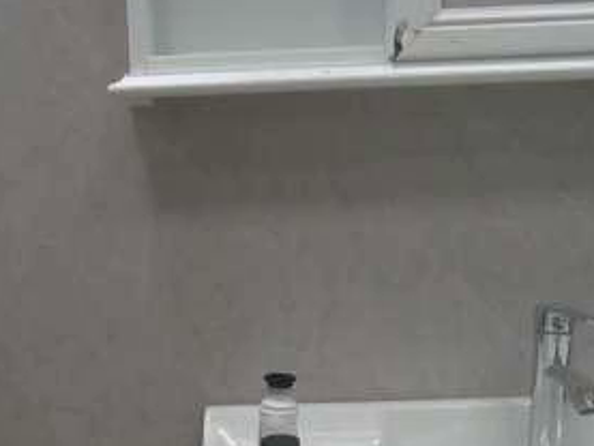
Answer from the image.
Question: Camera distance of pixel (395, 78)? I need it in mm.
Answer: The distance between the lens and pixel (395, 78) is 890 millimetres.

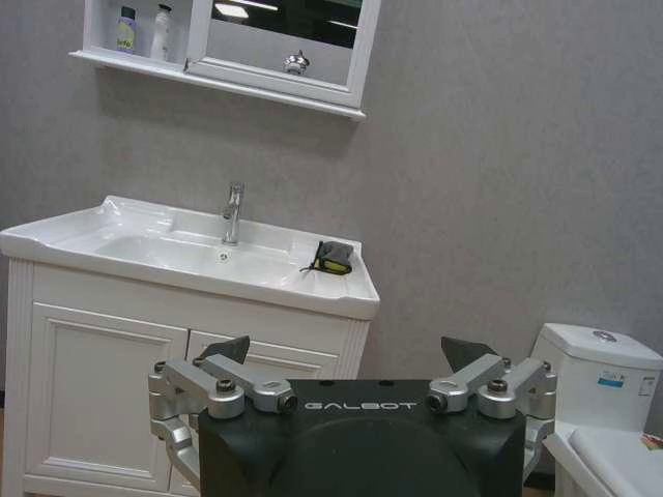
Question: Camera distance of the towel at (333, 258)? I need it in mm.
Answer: The distance between the lens and the towel at (333, 258) is 1154 millimetres.

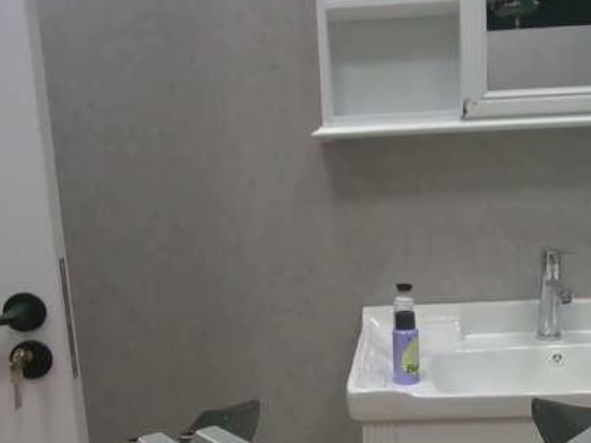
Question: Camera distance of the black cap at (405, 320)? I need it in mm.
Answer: The distance between the lens and the black cap at (405, 320) is 945 millimetres.

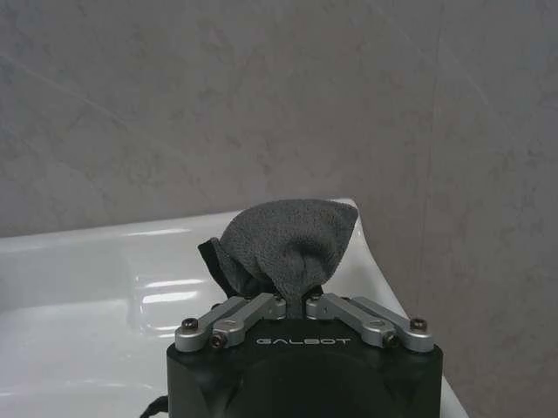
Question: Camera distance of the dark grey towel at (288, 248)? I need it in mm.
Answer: The distance between the lens and the dark grey towel at (288, 248) is 172 millimetres.

